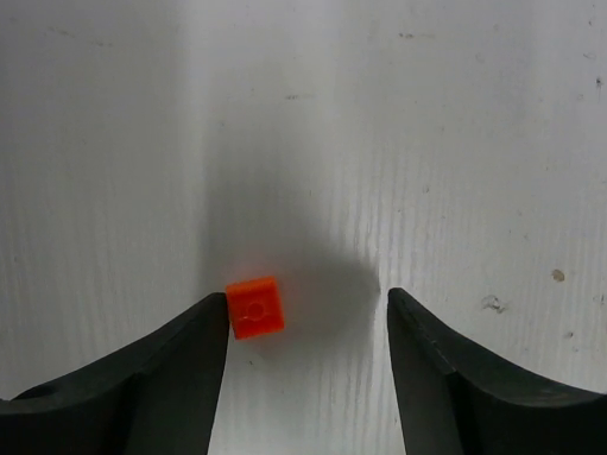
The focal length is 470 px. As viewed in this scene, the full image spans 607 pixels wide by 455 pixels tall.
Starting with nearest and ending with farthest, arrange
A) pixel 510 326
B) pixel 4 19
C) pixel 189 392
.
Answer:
pixel 189 392, pixel 4 19, pixel 510 326

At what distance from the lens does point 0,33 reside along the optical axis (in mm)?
135

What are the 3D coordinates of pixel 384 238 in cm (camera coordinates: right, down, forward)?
(2.7, 0.4, 15.8)

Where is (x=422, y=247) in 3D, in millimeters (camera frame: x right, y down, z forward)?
(41, 7, 160)

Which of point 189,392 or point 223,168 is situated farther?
point 223,168

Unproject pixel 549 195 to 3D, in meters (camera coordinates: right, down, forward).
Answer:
(0.088, -0.012, 0.164)

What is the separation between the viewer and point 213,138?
147 millimetres

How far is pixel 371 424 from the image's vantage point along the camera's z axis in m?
0.167

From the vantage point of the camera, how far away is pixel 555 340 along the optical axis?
0.566 feet

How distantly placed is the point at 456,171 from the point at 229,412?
0.370ft

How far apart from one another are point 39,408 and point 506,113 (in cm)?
15.5

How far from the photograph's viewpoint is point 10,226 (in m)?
0.142

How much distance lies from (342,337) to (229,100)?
0.086m

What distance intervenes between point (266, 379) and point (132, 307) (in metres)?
0.050

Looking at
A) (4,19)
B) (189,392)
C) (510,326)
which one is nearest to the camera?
(189,392)

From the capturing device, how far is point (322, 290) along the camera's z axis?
15.8 centimetres

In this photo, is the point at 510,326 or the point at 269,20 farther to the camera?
the point at 510,326

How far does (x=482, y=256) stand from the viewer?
16.4 cm

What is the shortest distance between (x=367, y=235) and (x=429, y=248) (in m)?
0.023

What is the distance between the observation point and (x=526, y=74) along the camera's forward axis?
157 millimetres

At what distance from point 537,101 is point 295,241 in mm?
97

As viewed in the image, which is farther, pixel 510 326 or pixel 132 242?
pixel 510 326

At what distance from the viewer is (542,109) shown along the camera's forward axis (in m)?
0.160
